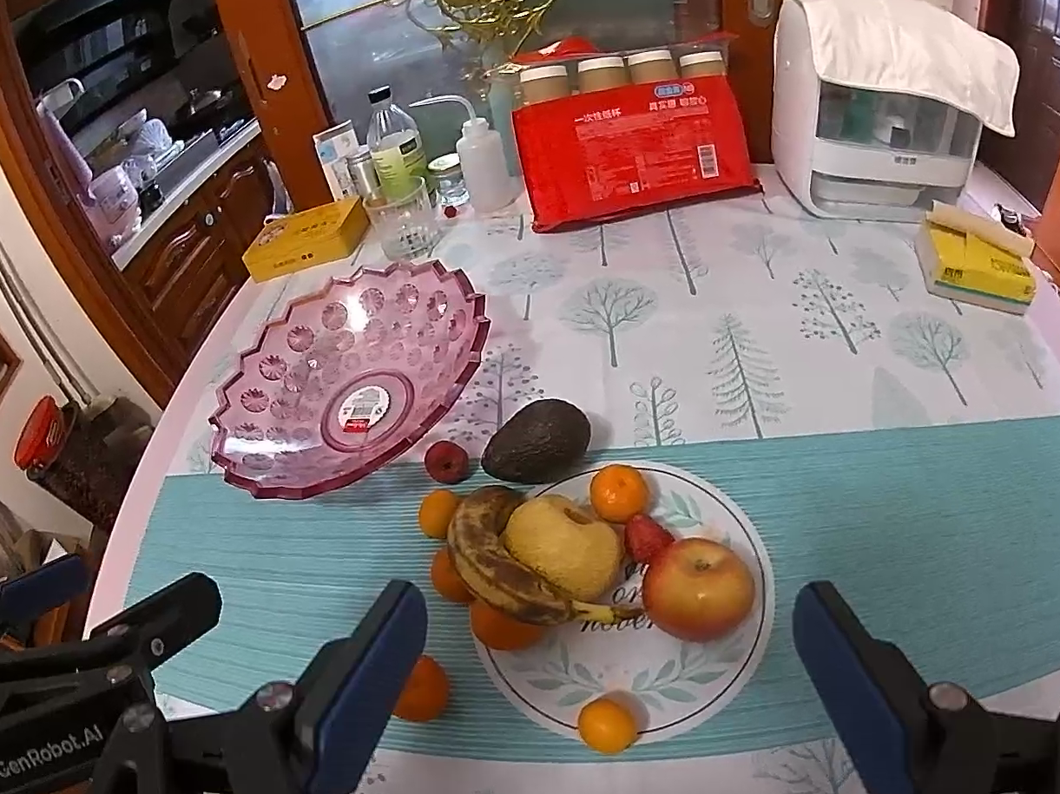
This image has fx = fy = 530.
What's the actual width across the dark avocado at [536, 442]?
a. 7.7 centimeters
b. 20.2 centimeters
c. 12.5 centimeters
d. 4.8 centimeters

a

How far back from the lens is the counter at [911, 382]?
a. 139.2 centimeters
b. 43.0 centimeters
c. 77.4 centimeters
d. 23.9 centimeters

b

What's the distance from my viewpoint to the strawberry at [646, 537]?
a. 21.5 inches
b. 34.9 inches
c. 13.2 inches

c

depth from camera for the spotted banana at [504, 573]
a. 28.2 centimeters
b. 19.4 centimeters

a

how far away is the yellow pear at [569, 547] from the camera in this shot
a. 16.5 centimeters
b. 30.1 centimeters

b

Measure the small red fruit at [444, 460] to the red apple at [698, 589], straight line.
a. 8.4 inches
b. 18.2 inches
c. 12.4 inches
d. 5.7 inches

a

